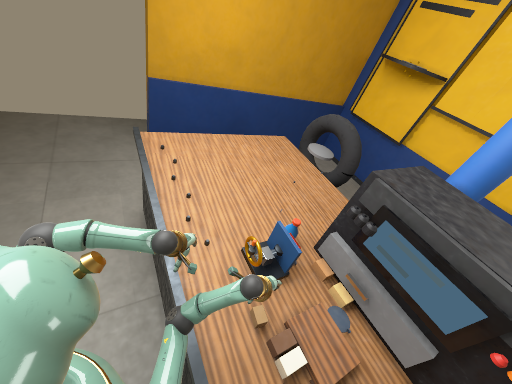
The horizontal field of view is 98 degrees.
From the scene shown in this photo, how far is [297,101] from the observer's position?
3589 millimetres

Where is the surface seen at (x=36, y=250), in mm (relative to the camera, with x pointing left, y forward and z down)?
(196, 200, 52)

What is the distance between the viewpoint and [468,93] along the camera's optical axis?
2.675 metres

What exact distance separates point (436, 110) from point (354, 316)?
10.279ft

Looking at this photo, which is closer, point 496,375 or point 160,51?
point 496,375

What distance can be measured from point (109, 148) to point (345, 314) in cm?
311.3

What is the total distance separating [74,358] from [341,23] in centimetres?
403.2

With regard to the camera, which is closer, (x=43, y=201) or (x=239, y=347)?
(x=239, y=347)

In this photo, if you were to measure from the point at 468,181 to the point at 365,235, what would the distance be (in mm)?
656

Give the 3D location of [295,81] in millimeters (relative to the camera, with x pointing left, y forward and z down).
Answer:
(-597, 3375, -1670)

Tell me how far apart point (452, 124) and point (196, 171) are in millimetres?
3358

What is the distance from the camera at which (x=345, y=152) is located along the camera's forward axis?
2076 mm

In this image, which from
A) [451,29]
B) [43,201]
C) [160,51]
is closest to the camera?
[43,201]

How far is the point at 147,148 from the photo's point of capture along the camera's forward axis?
1635 mm

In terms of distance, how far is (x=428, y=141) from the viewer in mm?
3164

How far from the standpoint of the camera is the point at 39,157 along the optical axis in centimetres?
240.8

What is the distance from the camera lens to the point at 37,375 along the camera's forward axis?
0.158m

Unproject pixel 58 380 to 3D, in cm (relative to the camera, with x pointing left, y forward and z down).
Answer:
(15.3, 17.2, 14.6)

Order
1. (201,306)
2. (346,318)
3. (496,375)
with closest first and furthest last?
(201,306) < (496,375) < (346,318)

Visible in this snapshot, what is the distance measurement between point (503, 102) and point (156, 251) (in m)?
3.694

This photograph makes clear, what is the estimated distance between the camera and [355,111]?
12.870ft

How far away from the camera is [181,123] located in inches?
116.47
